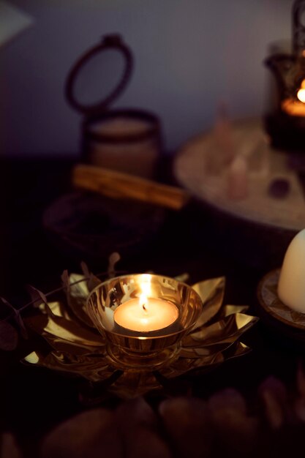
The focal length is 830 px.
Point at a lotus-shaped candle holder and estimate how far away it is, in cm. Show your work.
Position in the image: (132, 351)
Edge pixels: (31, 329), (257, 318)
Span in pixels = √((257 - 31)² + (329 - 318)²) = 226 px
Real span ≈ 13.2 cm
Depth = focal length · real span / span in pixels = 830 · 13.2 / 226 = 48.5 cm
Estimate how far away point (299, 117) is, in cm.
64.6
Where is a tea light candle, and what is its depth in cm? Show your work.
Position in the image: (145, 314)
Edge pixels: (114, 316), (178, 312)
Span in pixels = √((178 - 114)² + (316 - 312)²) = 64 px
Real span ≈ 3.8 cm
Depth = focal length · real span / span in pixels = 830 · 3.8 / 64 = 49.3 cm
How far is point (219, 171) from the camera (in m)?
0.684
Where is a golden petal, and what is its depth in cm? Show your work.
Position in the image: (74, 364)
Edge pixels: (24, 358), (113, 370)
Span in pixels = √((113 - 24)² + (370 - 358)²) = 90 px
Real span ≈ 5.1 cm
Depth = focal length · real span / span in pixels = 830 · 5.1 / 90 = 47.0 cm
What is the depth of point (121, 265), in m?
0.599
